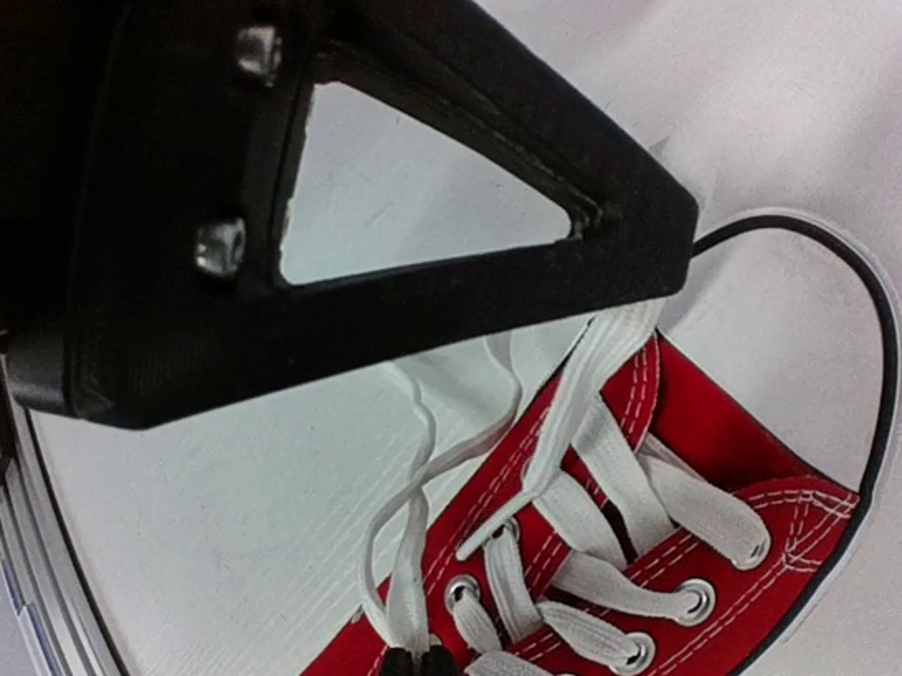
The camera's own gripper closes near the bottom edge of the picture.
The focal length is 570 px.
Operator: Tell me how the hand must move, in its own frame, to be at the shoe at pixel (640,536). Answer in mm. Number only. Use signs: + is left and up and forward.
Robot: [-43, +10, +22]
